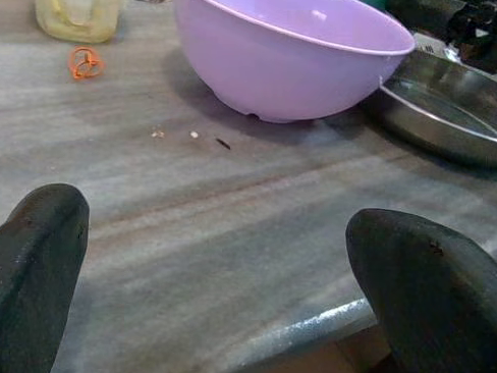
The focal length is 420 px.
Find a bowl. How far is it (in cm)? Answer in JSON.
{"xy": [291, 36], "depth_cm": 19.0}
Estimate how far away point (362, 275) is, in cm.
9.9
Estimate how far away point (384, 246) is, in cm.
9.0
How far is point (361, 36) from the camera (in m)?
0.283
